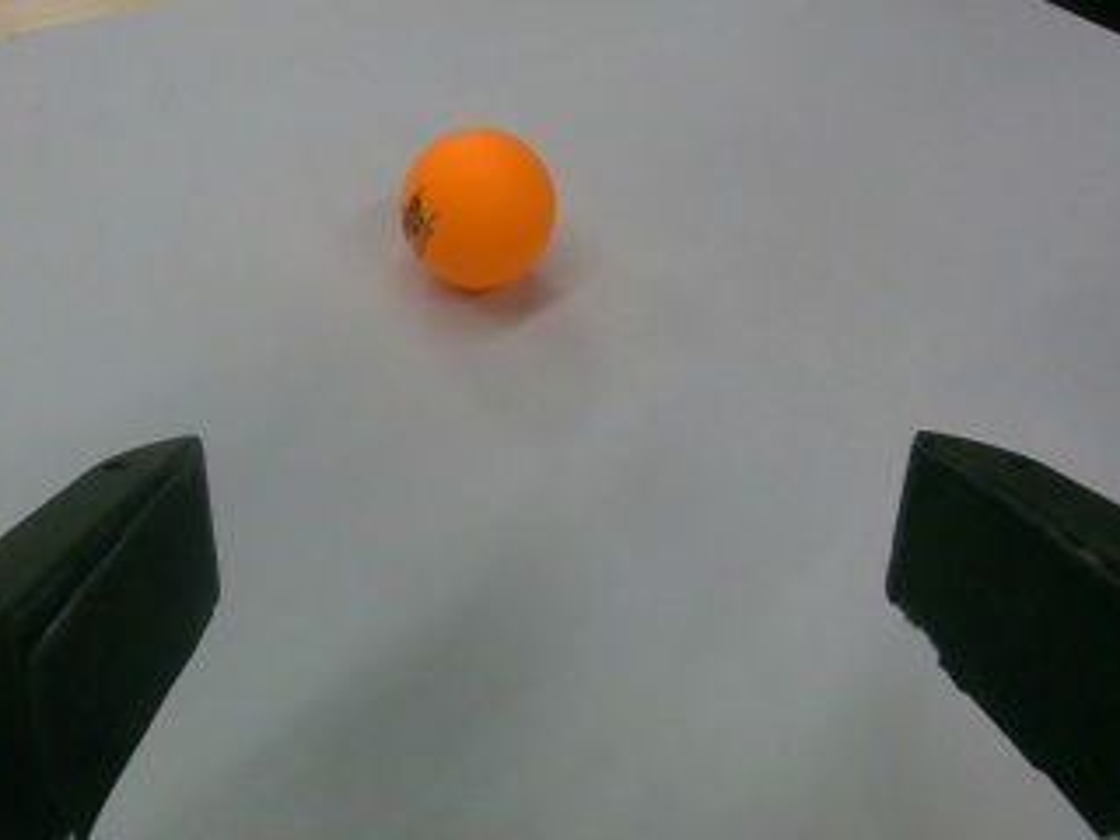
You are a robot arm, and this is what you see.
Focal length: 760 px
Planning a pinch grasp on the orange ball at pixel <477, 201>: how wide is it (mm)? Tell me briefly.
Around 37 mm, I'd say.
